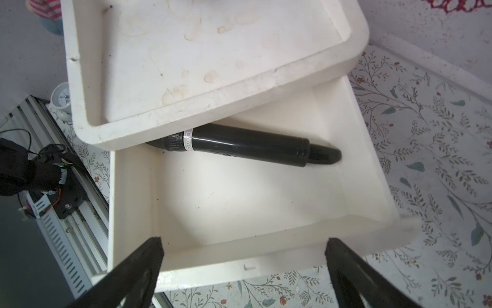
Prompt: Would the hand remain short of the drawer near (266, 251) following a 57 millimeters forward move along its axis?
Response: No

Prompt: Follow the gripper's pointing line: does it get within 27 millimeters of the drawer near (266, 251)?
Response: No

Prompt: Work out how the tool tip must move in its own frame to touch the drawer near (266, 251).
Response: 18 millimeters to the right, 47 millimeters down, 32 millimeters forward

